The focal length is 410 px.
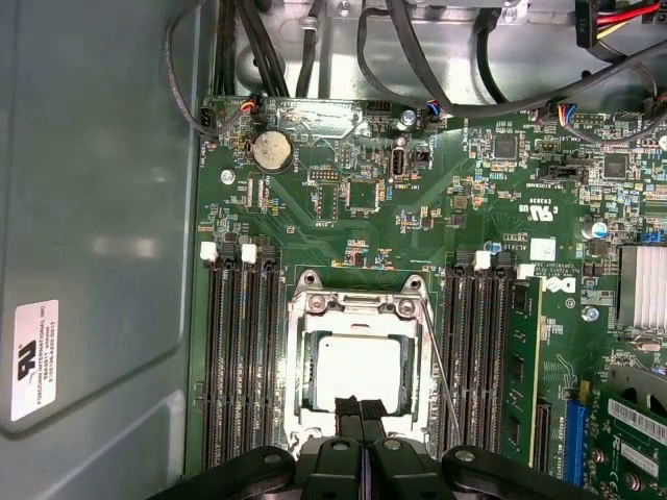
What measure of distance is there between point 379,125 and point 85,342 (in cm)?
16.7

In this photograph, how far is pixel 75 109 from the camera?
0.125m

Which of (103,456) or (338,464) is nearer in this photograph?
(338,464)

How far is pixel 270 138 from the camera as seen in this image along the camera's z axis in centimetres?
21.4

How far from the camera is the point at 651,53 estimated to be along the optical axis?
0.638ft

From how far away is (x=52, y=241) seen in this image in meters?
0.117

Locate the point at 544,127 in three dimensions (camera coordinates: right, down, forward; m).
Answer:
(0.112, -0.068, 0.216)

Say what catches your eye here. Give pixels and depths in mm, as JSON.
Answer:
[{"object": "loose lever", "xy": [440, 369], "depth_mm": 215}, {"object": "seated cpu", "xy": [360, 369], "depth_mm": 210}]

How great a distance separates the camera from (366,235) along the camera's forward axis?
219 millimetres

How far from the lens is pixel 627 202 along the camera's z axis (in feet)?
0.705

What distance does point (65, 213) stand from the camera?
0.400 feet

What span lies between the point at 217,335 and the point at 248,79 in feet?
0.477

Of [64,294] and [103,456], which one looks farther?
[103,456]

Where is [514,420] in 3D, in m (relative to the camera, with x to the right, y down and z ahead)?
(0.088, 0.080, 0.200)

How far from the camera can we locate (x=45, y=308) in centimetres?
11.5

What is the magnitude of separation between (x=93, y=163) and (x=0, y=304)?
2.16 inches

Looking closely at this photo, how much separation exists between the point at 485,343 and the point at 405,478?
0.450ft

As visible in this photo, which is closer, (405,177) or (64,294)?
(64,294)
